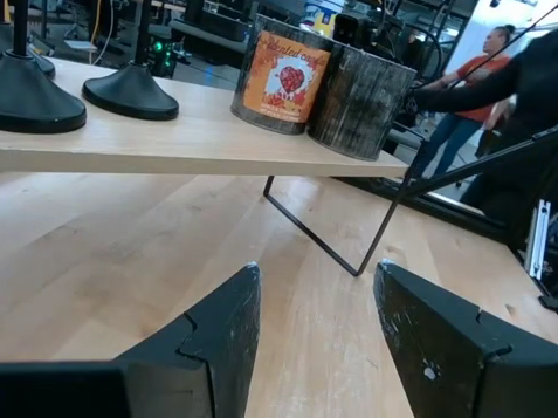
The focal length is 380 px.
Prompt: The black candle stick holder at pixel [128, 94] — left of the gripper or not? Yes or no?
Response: Yes.

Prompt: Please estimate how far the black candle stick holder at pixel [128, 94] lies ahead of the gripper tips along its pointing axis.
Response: Roughly 6.8 in.

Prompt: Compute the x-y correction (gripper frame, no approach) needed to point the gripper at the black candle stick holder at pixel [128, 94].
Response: Left 4.5 in, then up 1.7 in.

